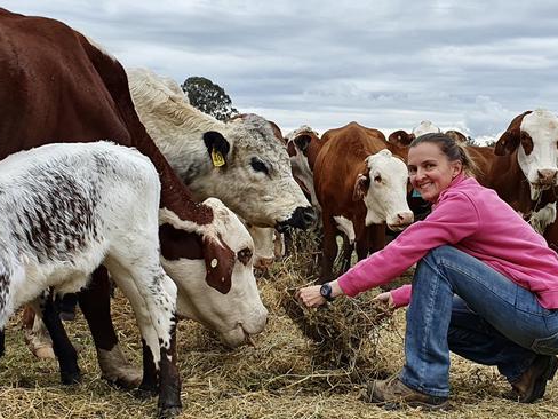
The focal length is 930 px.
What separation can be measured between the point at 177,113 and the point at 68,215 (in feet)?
10.1

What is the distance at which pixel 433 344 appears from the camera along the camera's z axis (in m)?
4.77

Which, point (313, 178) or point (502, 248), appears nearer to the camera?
point (502, 248)

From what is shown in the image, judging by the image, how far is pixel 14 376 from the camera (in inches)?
218

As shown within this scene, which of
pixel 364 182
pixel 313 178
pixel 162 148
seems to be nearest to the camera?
pixel 162 148

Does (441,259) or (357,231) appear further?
(357,231)

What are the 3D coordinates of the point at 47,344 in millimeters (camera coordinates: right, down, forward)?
(-1652, 959, 6599)

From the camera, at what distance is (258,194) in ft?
24.8

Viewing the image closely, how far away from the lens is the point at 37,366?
241 inches

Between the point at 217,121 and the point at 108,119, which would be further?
the point at 217,121

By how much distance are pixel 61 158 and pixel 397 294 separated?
202cm

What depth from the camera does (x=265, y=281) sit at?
700cm

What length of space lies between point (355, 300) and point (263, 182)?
2.35 m

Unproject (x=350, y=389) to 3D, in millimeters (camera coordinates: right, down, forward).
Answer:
(404, 1019, 5266)

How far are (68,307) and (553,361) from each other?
179 inches

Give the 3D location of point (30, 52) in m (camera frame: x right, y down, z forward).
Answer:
(-1.38, -0.87, 5.12)

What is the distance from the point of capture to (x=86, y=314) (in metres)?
5.55

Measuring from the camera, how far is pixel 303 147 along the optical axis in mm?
13306

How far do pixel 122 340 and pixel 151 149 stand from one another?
1.93 metres

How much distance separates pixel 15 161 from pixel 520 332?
268cm

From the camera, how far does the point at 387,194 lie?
9.98m

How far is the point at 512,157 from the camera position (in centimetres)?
1086

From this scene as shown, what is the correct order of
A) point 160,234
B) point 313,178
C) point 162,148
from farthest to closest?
1. point 313,178
2. point 162,148
3. point 160,234
